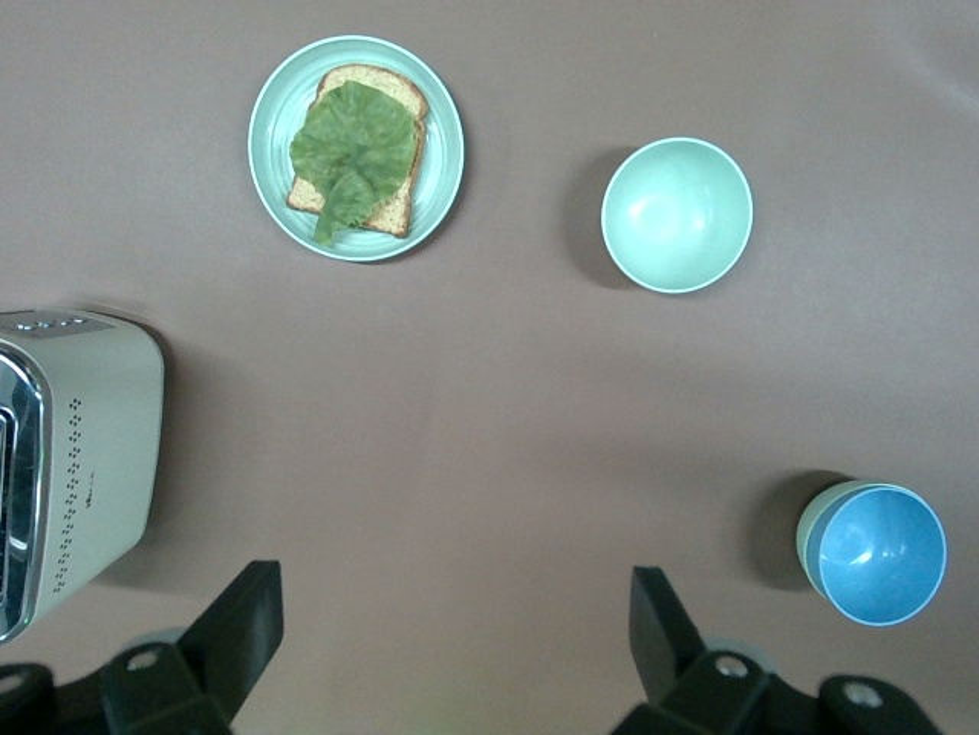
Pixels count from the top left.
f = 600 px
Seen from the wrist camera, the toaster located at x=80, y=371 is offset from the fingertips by 32.1 cm left.
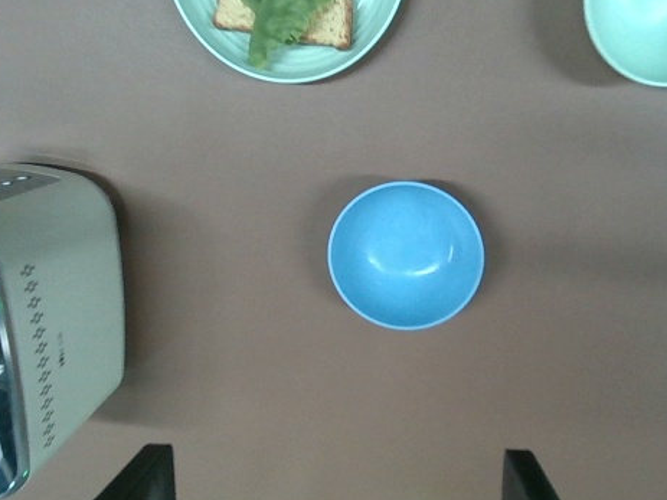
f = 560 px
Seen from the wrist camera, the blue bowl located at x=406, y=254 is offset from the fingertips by 4.0 cm right.
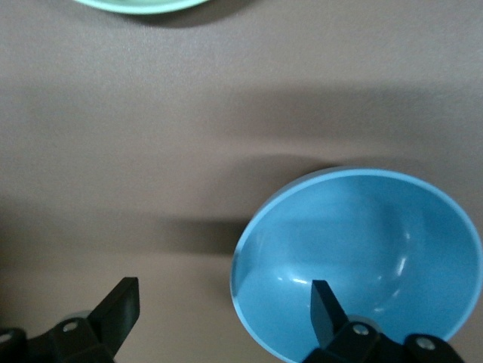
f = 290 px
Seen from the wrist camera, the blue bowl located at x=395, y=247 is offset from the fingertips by 11.4 cm right.
